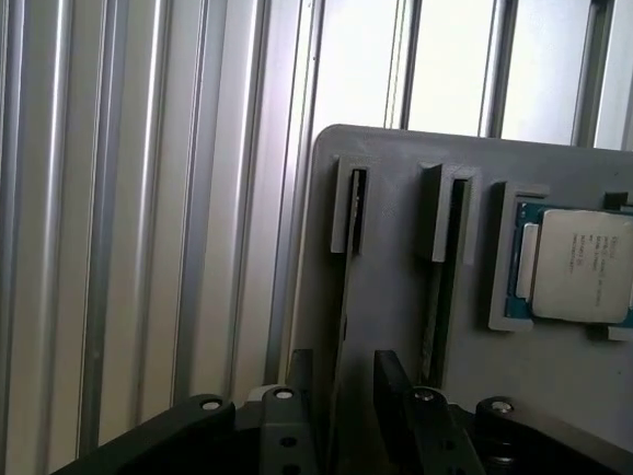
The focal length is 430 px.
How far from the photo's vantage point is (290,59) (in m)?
0.18

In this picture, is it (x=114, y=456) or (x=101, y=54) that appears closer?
(x=114, y=456)

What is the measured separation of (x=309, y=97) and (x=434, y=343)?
11.1 cm

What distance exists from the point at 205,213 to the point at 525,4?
0.16 m

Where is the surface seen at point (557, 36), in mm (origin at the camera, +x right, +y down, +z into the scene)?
(101, -84, 180)

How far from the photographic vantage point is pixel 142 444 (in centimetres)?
8.3

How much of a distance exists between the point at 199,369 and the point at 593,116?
19.9 cm

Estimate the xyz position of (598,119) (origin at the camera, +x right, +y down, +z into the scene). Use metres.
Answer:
(0.119, -0.050, 0.182)

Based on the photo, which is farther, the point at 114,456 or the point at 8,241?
the point at 8,241

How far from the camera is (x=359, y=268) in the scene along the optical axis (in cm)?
17.6

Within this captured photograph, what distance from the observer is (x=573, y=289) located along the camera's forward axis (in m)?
0.16

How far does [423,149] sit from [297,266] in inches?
2.78

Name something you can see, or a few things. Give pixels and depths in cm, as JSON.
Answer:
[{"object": "ram", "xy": [354, 213], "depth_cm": 15.4}, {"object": "green-blue board", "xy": [587, 263], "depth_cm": 16.3}]

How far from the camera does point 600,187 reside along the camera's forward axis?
0.18 m

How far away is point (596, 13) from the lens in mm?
184

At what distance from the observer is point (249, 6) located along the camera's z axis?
0.18 metres

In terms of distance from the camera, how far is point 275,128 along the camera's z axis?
18.1 cm

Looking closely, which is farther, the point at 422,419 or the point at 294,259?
the point at 294,259
